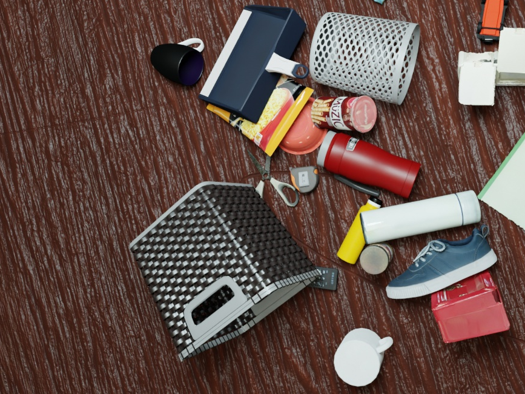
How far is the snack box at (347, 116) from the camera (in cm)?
112.6
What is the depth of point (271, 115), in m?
1.176
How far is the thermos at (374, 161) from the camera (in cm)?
114.3
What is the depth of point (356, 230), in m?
1.138
